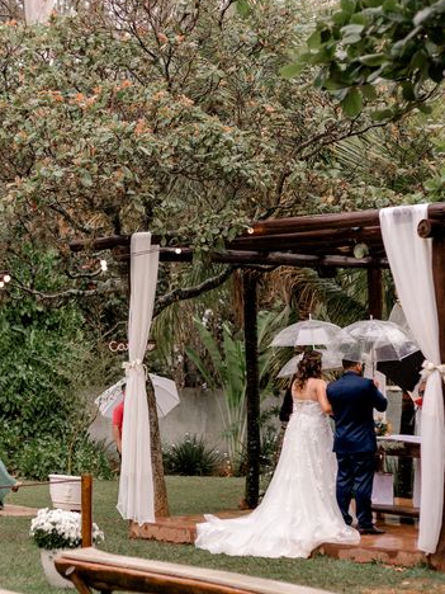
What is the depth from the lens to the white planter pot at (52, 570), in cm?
1033.6
